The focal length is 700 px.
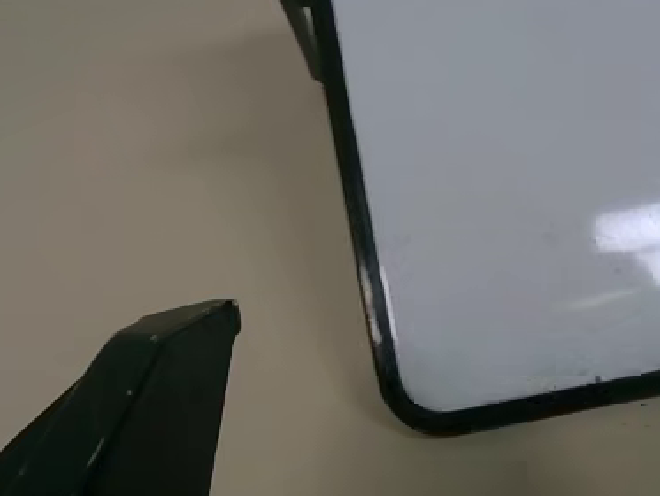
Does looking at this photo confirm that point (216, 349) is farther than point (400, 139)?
No

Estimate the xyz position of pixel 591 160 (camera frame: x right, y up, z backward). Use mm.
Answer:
(57, 19, -148)

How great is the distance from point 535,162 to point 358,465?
0.07 metres

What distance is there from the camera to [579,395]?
13.7cm

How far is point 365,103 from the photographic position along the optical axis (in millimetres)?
161

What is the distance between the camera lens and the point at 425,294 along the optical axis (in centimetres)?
14.9

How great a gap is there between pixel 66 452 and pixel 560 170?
11.7 cm

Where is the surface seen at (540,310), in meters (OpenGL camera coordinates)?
(0.045, -0.013, -0.143)

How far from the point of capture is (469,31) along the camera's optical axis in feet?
0.52

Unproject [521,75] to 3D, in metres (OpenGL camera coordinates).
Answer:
(0.043, 0.039, -0.155)

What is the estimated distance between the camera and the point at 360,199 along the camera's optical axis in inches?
6.16

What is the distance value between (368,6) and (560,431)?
10.6 cm

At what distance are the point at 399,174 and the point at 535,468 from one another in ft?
0.23

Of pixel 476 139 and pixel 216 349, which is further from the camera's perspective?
pixel 476 139

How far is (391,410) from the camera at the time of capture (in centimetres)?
14.5

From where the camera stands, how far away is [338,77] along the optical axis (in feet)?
0.54

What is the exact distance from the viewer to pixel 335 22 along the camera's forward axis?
167mm

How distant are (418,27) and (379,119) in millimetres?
24

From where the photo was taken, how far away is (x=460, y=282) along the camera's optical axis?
0.15 m

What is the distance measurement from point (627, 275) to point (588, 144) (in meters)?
0.03
